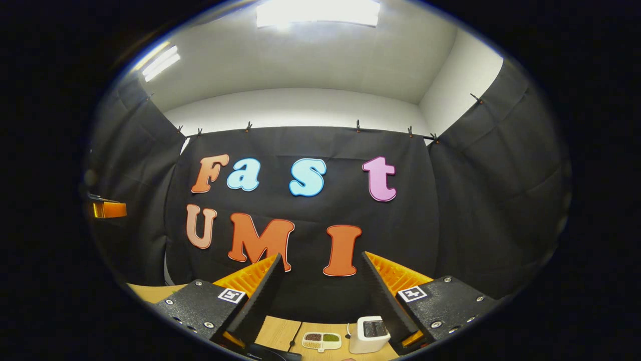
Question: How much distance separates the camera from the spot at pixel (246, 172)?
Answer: 778 millimeters from the camera.

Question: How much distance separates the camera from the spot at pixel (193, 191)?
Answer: 760 millimeters from the camera.

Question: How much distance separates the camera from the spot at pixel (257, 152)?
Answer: 828 millimeters from the camera.

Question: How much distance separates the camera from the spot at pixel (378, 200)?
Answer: 672 millimeters from the camera.

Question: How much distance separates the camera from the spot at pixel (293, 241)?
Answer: 629 millimeters from the camera.

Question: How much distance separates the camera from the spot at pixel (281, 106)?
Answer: 1510 millimeters from the camera.

